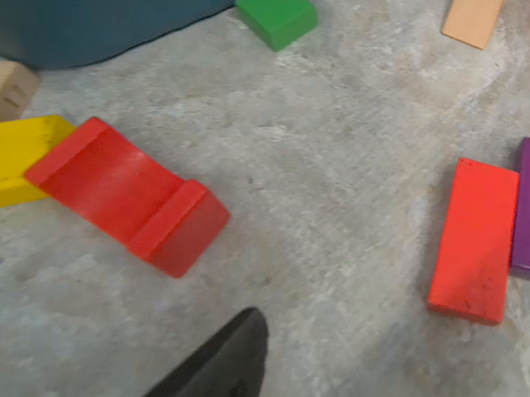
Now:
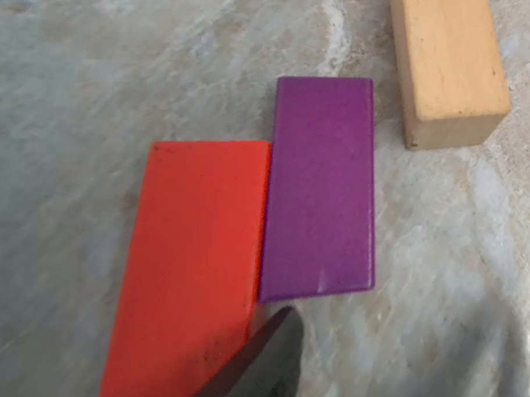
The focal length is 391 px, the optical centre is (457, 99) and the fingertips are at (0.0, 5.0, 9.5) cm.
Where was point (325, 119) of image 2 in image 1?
out of view
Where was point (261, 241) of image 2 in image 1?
[513, 231]
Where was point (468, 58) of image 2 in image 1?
out of view
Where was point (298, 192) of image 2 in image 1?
out of view
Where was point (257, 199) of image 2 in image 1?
[512, 205]
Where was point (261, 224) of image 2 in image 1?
[513, 221]
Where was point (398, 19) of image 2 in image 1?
out of view
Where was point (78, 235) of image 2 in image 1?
[405, 199]
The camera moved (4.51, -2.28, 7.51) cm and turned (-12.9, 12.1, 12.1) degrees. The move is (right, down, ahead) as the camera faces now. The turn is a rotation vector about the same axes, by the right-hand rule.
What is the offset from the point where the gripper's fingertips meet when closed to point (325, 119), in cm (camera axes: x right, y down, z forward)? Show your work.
In image 1: out of view, so can't triangulate
Depth ≈ 11.6 cm
Right of the camera = (x − centre x) × depth / focal length = (325 − 457) × 11.6 / 391 = -3.9 cm
Down from the camera = (y − centre y) × depth / focal length = (119 − 99) × 11.6 / 391 = 0.6 cm
From the fingertips = (right, down, depth) − fingertips = (-3.9, 0.6, 11.6) − (0.0, 5.0, 9.5) = (-3.9, -4.4, 2.1) cm
Is that point where the fingertips would close? no
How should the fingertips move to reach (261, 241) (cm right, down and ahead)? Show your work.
In image 1: (513, 231)
Lens distortion: small
With the camera's turn undone = (513, 231) rotated by (12.9, -12.1, -12.1) degrees = (446, 133)
Shift in x = 446 − 261 = 185 px
Pixels from centre = 446 − 457 = -11 px
Depth = (focal length × move right − pixels from centre × move ahead) / shift = (391 × 4.51 − (-11) × 7.51) / 185 = (1763.41 − (-82.61)) / 185 = 1846.02 / 185 = 10.0 cm
Right of the camera ≈ -5.0 cm
Down from the camera ≈ 3.4 cm
From the fingertips = (right, down, depth) − fingertips = (-5.0, 3.4, 10.0) − (0.0, 5.0, 9.5) = (-5.0, -1.6, 0.5) cm
Is that point where the fingertips would close? maybe
